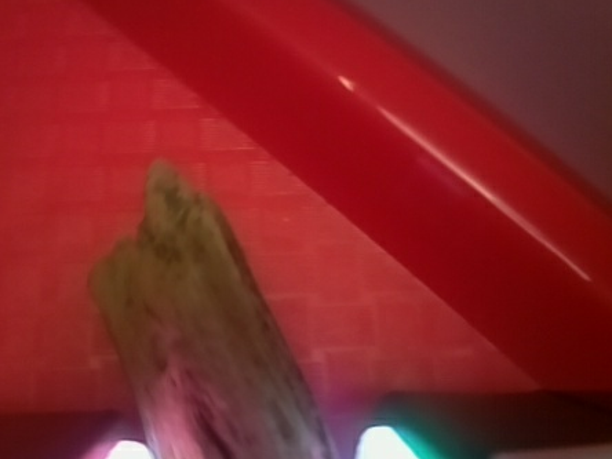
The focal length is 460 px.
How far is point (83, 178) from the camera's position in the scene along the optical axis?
6.2 cm

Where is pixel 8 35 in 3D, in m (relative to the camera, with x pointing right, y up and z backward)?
(-0.046, 0.031, -0.066)

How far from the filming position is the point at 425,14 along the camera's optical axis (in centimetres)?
7.8

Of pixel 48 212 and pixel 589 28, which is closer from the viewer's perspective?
pixel 48 212

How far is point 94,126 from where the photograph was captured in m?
0.06

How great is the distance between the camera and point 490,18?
3.15 inches

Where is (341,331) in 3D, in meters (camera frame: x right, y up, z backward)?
(0.005, -0.014, -0.062)

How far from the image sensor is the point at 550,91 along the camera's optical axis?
7.8cm

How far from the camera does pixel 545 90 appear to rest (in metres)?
0.08

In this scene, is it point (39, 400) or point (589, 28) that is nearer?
point (39, 400)

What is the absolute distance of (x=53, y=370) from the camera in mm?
54

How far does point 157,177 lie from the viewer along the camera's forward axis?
0.207 ft

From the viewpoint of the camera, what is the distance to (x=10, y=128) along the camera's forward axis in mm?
62

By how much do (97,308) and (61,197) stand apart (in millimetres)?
17

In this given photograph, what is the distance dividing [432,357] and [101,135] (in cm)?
5.7

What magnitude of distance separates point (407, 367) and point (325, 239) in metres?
0.02

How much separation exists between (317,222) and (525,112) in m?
0.04

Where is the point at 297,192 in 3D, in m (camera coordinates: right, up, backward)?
(-0.001, 0.005, -0.067)
